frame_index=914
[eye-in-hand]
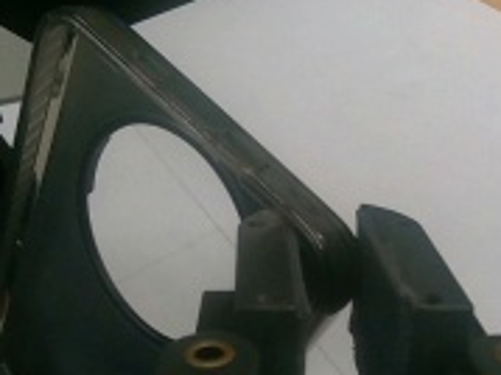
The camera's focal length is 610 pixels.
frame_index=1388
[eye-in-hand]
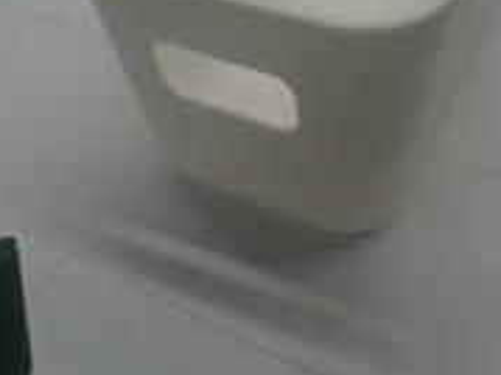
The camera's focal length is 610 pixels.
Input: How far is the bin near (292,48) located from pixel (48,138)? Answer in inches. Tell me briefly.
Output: Around 5.5 in, point to point.
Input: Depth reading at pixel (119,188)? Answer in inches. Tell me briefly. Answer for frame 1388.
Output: Estimated at 8.8 in.
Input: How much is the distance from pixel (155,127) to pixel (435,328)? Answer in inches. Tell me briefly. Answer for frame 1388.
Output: Approximately 4.2 in.
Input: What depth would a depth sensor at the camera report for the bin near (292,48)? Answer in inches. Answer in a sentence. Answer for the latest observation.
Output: The depth is 5.2 in.
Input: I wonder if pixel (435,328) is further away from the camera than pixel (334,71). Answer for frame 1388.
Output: Yes.
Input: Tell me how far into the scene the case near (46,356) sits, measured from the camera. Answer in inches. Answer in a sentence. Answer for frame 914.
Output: The camera is 6.5 in from the case near (46,356).
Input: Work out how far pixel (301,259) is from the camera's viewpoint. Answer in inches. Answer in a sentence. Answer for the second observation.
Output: It's roughly 7.8 in from the lens.
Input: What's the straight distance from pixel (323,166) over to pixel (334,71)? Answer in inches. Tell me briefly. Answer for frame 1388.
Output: Roughly 1.5 in.
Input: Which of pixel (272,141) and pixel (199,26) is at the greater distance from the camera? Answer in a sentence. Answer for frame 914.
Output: Pixel (199,26), it's more distant.
